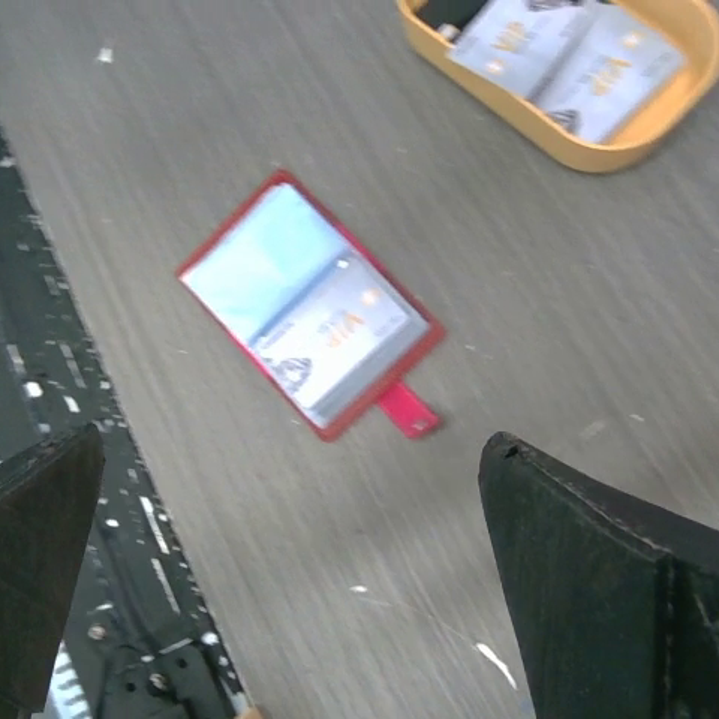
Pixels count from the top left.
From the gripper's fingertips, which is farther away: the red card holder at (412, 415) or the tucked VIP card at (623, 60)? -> tucked VIP card
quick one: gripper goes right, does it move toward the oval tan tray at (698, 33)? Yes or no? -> Yes.
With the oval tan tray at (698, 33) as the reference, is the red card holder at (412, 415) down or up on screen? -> down
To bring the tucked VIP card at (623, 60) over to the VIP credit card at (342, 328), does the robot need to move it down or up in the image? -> down
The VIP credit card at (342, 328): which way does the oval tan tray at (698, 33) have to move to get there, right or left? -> left
